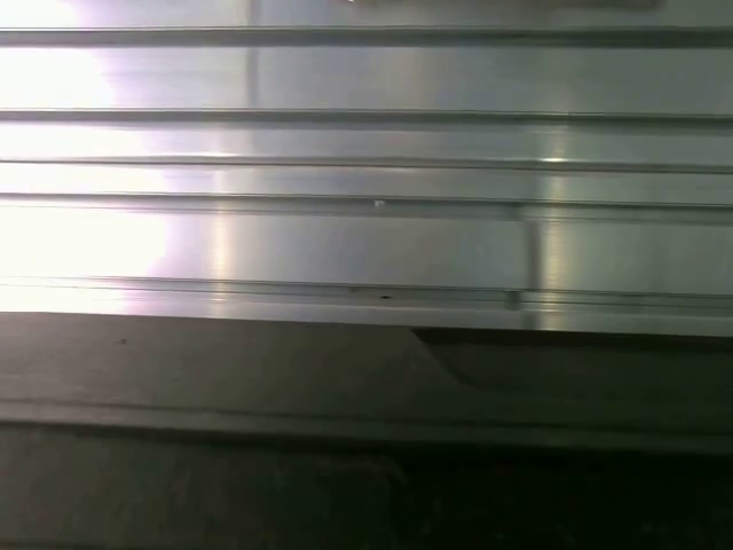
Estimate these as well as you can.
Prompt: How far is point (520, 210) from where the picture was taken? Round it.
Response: It's roughly 22 centimeters from the lens.

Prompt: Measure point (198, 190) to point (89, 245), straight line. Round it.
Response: Around 6 centimeters.

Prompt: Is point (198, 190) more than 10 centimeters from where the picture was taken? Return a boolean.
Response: true

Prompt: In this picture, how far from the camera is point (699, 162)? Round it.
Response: That's 21 centimeters.

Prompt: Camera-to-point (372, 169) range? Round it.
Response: I'd say 22 centimeters.

